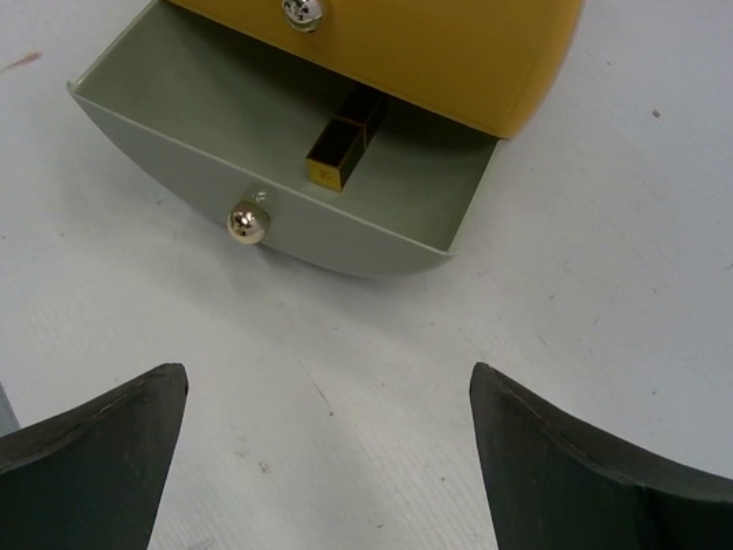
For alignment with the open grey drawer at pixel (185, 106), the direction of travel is left.
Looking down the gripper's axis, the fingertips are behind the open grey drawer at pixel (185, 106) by 22.7 cm.
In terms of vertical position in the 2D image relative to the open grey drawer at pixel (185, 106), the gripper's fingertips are further down.
